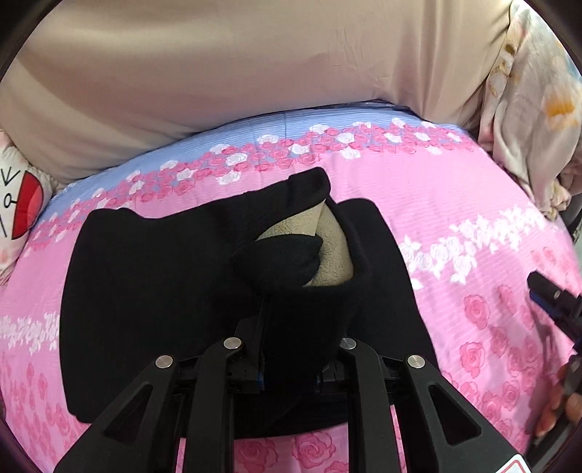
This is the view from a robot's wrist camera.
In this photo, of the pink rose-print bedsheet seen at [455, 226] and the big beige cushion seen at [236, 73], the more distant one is the big beige cushion.
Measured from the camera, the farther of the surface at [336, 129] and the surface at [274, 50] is the surface at [336, 129].
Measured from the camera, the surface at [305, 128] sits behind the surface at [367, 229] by 19 cm.
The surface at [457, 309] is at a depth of 16 cm.
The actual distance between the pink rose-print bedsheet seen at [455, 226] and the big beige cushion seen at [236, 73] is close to 39 cm.
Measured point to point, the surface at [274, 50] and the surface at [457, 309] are 41 cm apart.
